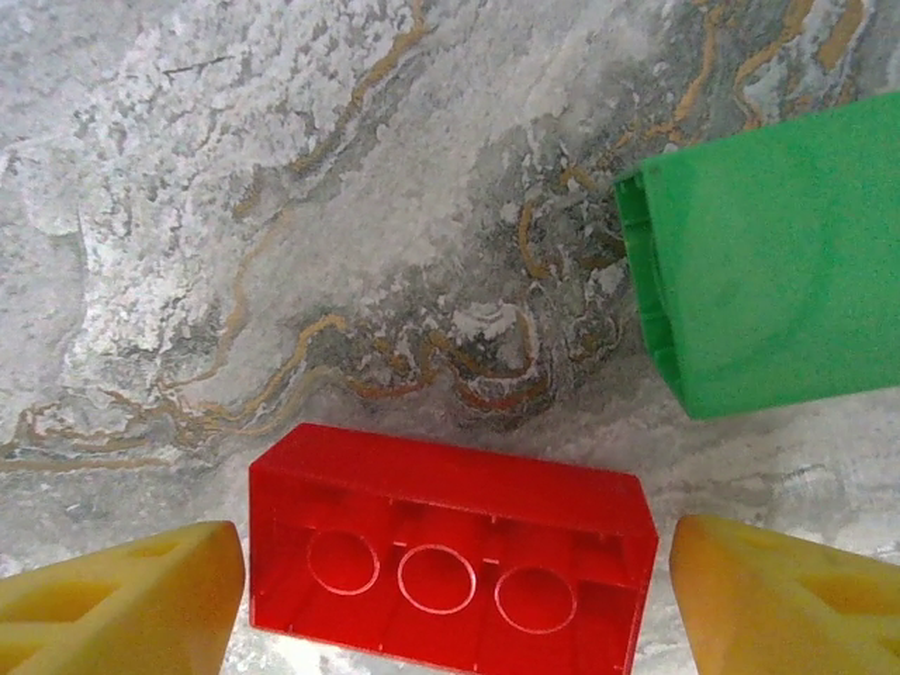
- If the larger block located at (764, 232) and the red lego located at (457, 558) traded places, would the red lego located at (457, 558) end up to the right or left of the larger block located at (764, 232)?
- right
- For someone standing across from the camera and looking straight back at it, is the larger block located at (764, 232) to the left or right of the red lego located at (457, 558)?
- left
